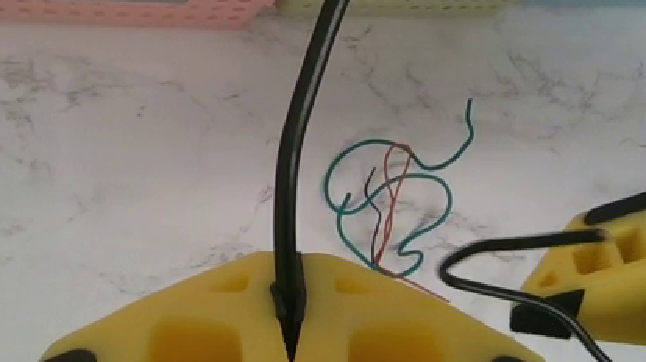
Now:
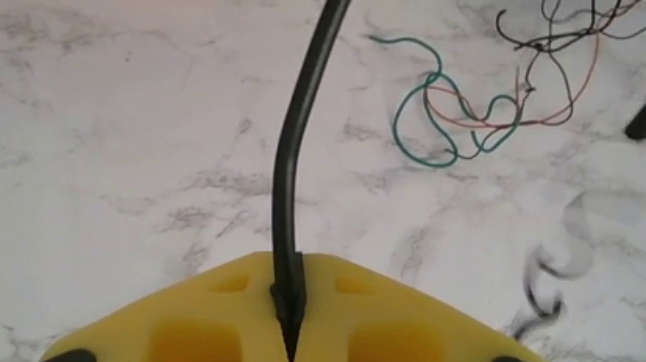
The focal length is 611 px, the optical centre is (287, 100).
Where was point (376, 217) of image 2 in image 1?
hidden
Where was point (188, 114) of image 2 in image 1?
[203, 179]
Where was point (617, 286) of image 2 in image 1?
out of view
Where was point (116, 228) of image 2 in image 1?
hidden
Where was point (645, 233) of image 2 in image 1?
out of view
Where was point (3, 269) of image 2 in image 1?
out of view
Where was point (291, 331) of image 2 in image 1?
on the gripper
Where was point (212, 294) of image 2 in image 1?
on the gripper
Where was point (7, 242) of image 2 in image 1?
out of view
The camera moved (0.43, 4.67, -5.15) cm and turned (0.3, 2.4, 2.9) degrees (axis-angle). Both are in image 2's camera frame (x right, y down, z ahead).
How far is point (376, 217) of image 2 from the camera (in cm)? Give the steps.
In image 1: hidden, so can't triangulate
Depth by eye ≈ 46.8 cm
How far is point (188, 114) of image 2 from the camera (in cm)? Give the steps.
In image 1: (203, 179)
Lens distortion: small
Corrected for the turn = (203, 179) rotated by (-0.3, -2.4, -2.9) degrees = (181, 188)
Disparity in y = 188 - 114 = 74 px
Pixels from centre = 188 - 100 = 88 px
Depth = (focal length × move down - pixels from centre × move ahead) / disparity = (611 × 4.67 - 88 × (-5.15)) / 74 = (2853.37 - (-453.2)) / 74 = 3306.57 / 74 = 44.7 cm
